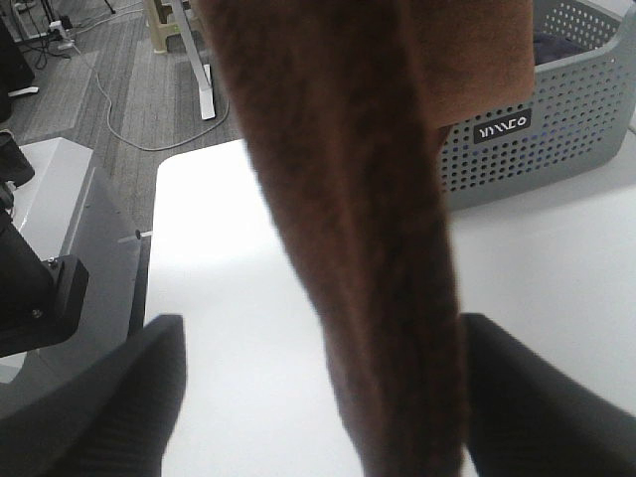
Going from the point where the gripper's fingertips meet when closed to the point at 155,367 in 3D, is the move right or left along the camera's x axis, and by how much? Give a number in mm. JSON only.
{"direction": "left", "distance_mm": 33}

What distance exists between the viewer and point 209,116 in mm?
2099

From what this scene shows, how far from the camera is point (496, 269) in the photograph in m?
0.469

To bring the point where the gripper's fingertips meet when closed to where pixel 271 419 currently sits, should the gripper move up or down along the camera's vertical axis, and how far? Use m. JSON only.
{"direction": "down", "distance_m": 0.129}

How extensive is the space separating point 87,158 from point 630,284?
1174mm

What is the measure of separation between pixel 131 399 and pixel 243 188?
0.548m

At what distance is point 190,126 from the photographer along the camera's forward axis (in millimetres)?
2102

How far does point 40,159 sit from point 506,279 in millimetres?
1039

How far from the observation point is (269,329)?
0.465 metres

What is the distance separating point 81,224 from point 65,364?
33.8cm

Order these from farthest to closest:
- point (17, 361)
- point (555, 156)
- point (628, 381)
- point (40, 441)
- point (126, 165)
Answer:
point (126, 165), point (17, 361), point (555, 156), point (628, 381), point (40, 441)

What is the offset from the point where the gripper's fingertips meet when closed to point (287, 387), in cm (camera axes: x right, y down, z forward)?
(-2.6, 10.8, 30.0)

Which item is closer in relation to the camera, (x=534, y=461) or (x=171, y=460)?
(x=534, y=461)

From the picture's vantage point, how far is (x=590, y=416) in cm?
7.6

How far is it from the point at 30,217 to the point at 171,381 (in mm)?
1018

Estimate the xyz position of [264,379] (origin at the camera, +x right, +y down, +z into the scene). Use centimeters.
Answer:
(-4.6, 13.6, 42.9)

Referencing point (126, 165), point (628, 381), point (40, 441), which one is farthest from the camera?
point (126, 165)

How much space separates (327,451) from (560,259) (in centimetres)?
27.3

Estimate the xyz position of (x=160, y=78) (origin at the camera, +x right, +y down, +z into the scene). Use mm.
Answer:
(-788, -716, 2497)

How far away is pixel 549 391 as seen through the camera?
8.4 cm

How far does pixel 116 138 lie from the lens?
2.132m

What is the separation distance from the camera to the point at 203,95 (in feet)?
7.363

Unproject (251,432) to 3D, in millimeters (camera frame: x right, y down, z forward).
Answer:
(-53, 168, 397)

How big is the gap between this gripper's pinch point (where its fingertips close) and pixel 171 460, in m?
0.335

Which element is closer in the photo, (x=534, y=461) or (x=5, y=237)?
(x=534, y=461)

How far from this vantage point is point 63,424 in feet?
0.236

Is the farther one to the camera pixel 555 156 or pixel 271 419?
pixel 555 156
